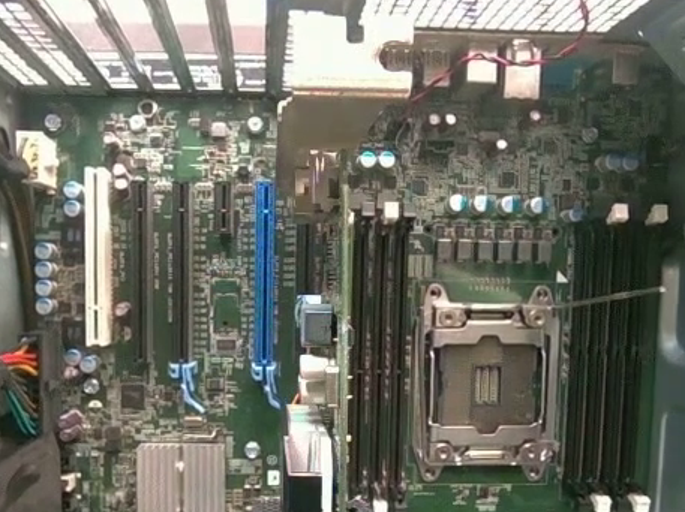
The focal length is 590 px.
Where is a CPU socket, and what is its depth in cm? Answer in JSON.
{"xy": [486, 357], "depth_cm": 30.3}
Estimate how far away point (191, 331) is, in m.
0.30
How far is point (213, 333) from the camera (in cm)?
30.0
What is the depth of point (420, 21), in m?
0.25
